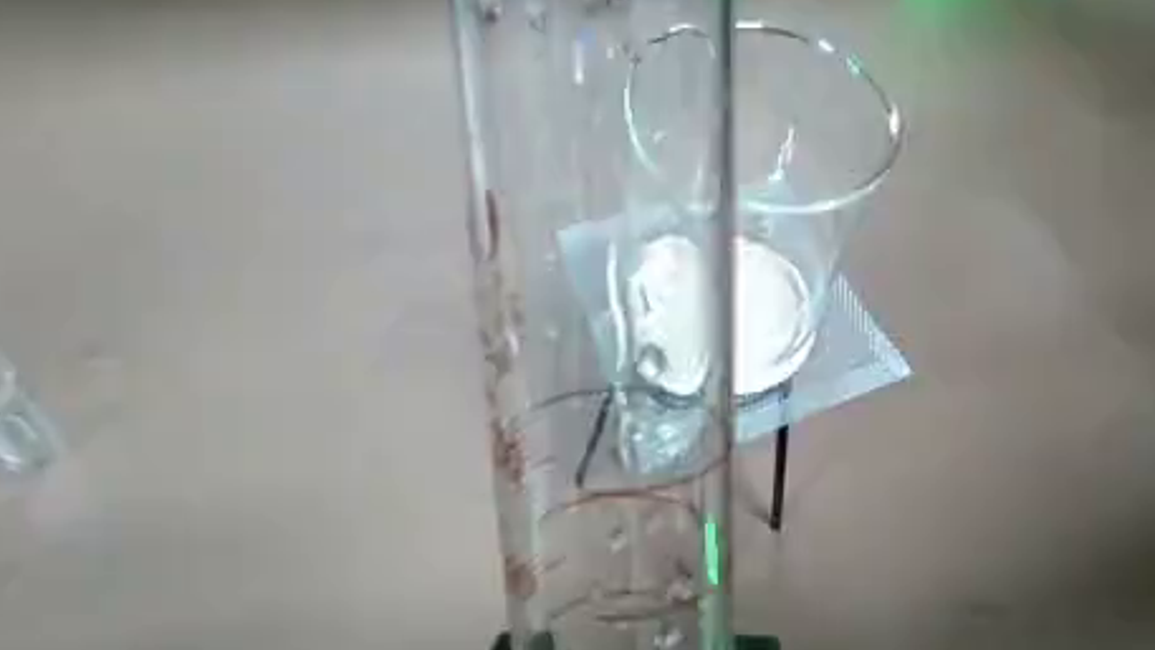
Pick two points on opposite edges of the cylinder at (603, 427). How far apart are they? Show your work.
Real size ≈ 3.2 cm
Endpoints: (491, 427), (731, 427)
Apparent size = 731 - 491 = 240 px
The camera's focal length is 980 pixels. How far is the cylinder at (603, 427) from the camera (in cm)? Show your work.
Depth = focal length · real size / apparent size = 980 · 3.2 / 240 = 13.1 cm
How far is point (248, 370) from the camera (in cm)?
53.0
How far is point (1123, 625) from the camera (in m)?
0.518
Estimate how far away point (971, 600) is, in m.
0.514
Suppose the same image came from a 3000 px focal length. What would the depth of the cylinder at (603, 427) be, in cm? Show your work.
Depth = focal length · real size / apparent size = 3000 · 3.2 / 240 = 40.0 cm
